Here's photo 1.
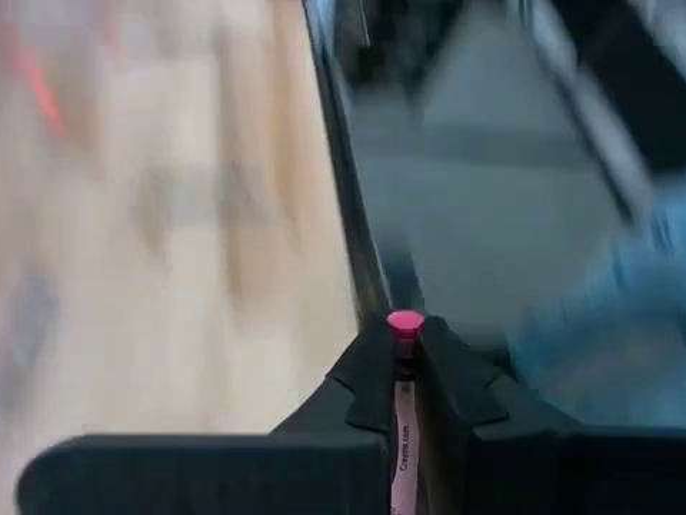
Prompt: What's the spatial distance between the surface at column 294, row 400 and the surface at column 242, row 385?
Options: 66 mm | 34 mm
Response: 34 mm

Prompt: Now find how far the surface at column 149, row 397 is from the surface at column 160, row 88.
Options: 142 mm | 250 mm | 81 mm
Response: 250 mm

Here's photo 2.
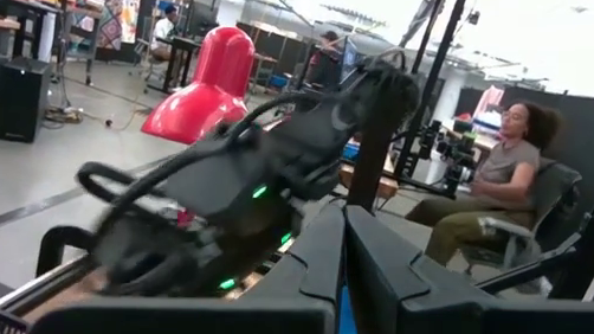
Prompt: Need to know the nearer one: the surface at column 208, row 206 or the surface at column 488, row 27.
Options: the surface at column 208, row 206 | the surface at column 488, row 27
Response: the surface at column 208, row 206

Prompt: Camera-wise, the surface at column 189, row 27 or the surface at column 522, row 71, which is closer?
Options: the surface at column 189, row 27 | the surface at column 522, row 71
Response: the surface at column 522, row 71

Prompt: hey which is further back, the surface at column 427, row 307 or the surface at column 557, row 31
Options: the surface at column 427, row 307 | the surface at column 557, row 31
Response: the surface at column 557, row 31

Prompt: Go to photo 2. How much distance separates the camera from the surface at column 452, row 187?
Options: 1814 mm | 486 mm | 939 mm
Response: 1814 mm

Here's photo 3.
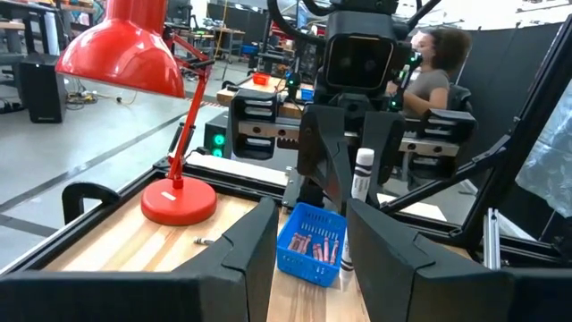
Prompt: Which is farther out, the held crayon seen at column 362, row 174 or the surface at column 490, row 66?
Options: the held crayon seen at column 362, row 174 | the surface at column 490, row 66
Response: the surface at column 490, row 66

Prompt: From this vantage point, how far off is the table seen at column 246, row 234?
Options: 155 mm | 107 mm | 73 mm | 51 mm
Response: 73 mm

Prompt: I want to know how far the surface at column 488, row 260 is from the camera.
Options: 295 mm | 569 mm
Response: 569 mm

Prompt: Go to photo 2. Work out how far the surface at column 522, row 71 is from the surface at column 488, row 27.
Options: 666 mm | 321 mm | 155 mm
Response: 666 mm

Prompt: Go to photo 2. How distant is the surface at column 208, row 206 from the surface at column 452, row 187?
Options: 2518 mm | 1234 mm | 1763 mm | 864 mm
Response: 1763 mm

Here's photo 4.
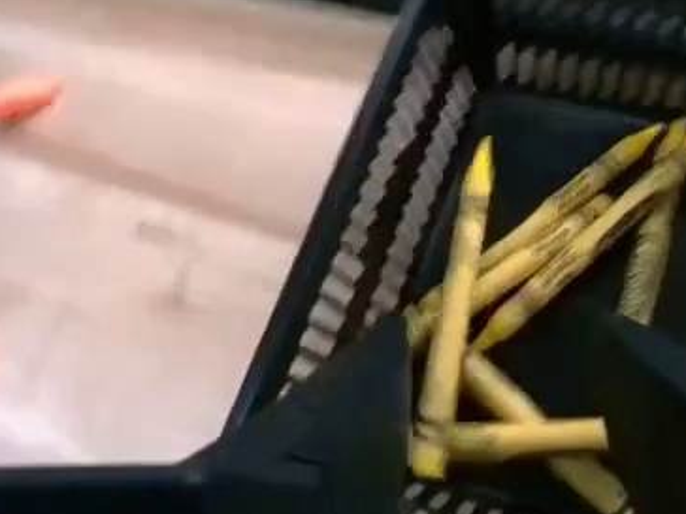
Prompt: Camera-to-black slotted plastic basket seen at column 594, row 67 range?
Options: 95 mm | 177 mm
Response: 177 mm

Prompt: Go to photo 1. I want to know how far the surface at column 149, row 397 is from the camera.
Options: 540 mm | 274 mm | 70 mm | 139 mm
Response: 274 mm

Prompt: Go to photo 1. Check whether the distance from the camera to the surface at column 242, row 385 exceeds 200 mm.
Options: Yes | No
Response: Yes

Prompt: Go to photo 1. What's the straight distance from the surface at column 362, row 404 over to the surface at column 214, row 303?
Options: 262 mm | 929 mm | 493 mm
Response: 262 mm

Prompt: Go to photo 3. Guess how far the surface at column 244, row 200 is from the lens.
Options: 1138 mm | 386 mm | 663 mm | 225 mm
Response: 663 mm

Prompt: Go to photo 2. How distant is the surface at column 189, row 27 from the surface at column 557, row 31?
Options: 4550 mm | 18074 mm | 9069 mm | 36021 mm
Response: 4550 mm

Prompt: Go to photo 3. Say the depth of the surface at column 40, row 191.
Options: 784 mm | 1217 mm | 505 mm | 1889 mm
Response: 1889 mm

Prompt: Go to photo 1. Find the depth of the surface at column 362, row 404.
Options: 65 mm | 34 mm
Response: 65 mm

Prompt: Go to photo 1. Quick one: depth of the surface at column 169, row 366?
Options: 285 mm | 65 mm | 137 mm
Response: 285 mm

